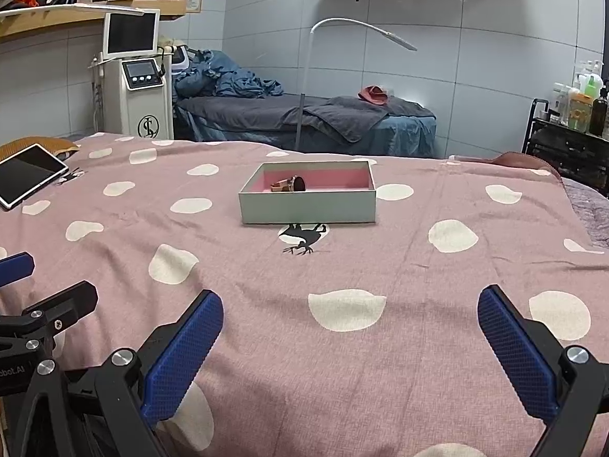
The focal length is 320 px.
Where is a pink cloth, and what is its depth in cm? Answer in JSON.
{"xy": [324, 415], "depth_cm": 17.6}
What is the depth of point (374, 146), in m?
1.174
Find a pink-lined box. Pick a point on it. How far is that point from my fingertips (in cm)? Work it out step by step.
Where the fingertips would meet: pixel (354, 286), depth ≈ 12.9 cm
Pink-lined box: pixel (339, 194), depth ≈ 44.0 cm
Forward = object depth − fingertip depth = 44.0 − 12.9 = 31.1 cm
Right of the fingertips ≈ -1.8 cm
Down from the fingertips ≈ -4.3 cm
Total distance = √(forward² + right² + down²) = √(31.1² + (-1.8)² + (-4.3)²) = 31.4 cm
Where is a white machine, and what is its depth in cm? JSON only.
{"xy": [133, 88], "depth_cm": 124.7}
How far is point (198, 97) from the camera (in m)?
1.869
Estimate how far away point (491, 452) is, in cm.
14.3
